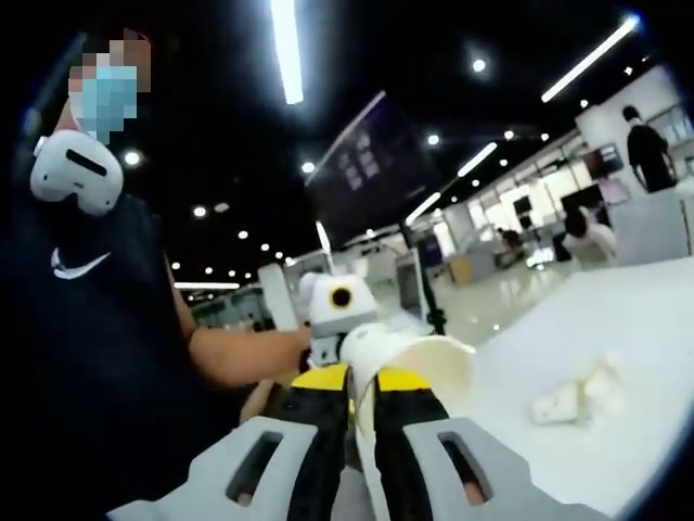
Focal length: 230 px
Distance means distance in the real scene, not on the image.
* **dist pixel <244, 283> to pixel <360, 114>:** 667.0 centimetres
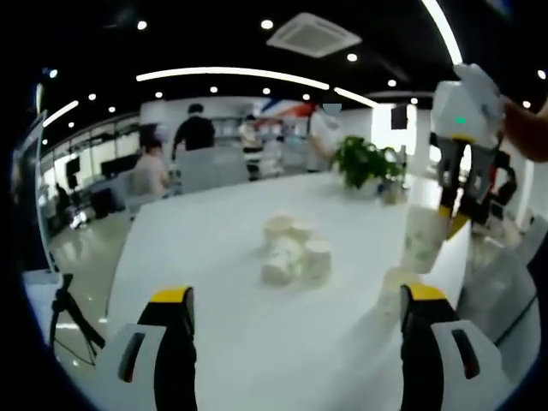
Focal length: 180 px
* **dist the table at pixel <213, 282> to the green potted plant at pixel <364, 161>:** 72.3 centimetres
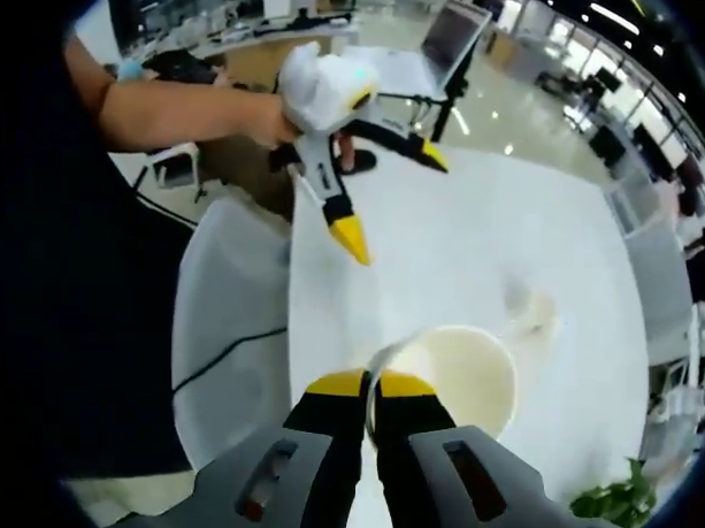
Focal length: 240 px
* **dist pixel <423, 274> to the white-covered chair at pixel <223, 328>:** 33.9 centimetres
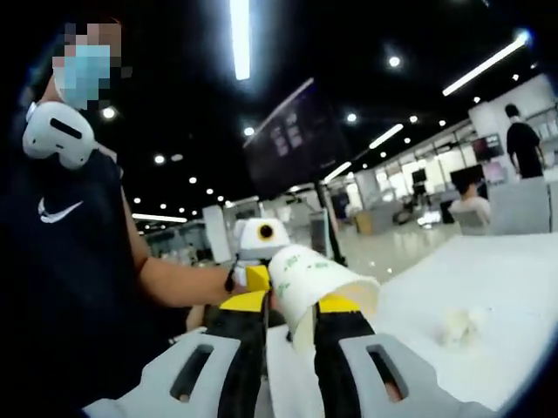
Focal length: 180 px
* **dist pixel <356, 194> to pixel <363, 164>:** 107.7 centimetres
